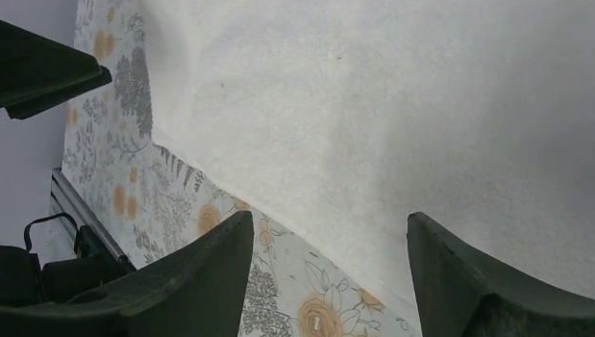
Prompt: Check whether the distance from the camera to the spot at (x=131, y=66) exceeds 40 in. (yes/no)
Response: no

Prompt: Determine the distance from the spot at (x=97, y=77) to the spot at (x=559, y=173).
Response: about 12.3 in

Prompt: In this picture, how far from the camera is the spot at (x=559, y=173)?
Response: about 6.6 in

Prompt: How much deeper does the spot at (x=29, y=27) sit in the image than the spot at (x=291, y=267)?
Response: about 15.1 in

